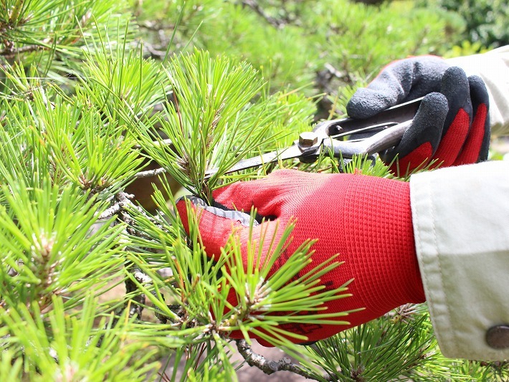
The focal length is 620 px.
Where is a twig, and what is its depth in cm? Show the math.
Pixel: (270, 363)
Opposite edges: (236, 347), (329, 380)
Apparent size = sqrt((329 - 236)**2 + (380 - 347)**2) = 99 px
Real size ~ 6.3 cm
Depth = focal length * real size / apparent size = 620 * 6.3 / 99 = 39.5 cm
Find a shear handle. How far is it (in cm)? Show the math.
Pixel: (369, 122)
Opposite edges: (315, 132), (418, 107)
Apparent size = sqrt((418 - 315)**2 + (132 - 107)**2) = 106 px
Real size ~ 9.1 cm
Depth = focal length * real size / apparent size = 620 * 9.1 / 106 = 53.2 cm
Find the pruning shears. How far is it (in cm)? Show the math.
Pixel: (340, 139)
Opposite edges: (205, 175), (414, 115)
Apparent size = sqrt((414 - 205)**2 + (175 - 115)**2) = 217 px
Real size ~ 17.1 cm
Depth = focal length * real size / apparent size = 620 * 17.1 / 217 = 48.9 cm
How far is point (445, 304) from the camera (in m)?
0.366
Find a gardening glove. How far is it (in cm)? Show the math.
Pixel: (335, 230)
Opposite edges: (181, 200), (417, 269)
Apparent size = sqrt((417 - 181)**2 + (269 - 200)**2) = 246 px
Real size ~ 14.9 cm
Depth = focal length * real size / apparent size = 620 * 14.9 / 246 = 37.6 cm
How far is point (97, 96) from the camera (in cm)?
40.9
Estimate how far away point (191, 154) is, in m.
0.391
